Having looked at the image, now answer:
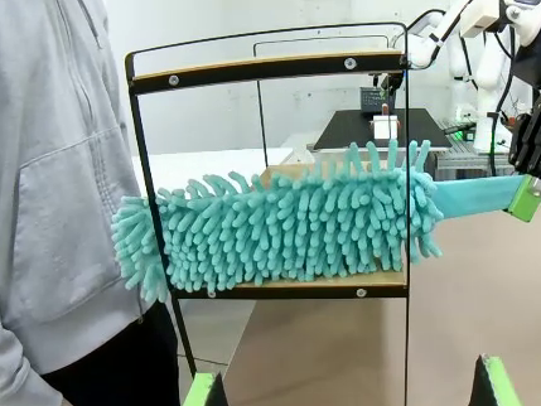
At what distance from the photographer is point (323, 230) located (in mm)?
360

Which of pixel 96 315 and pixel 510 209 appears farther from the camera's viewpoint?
pixel 96 315

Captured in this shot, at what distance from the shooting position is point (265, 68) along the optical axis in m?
0.314

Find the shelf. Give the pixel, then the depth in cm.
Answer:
[275,62], 31.1 cm

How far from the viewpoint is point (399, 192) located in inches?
13.64

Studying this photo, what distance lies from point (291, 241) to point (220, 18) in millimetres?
3251

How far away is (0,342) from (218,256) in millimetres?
258

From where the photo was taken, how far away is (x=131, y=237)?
381 millimetres

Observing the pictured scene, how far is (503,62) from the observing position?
68.97 inches

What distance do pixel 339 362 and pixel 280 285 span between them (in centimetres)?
19.4

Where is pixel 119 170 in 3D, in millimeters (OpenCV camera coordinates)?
(-217, -48, 632)

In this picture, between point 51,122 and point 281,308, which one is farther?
point 281,308

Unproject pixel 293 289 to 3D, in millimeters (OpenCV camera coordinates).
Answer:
(18, 70, 367)

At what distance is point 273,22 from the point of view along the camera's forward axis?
3.459 m

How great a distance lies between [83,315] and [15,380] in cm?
13.8

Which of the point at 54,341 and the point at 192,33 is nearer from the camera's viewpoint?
the point at 54,341

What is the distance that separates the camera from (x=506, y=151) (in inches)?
72.16

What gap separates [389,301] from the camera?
0.612 metres
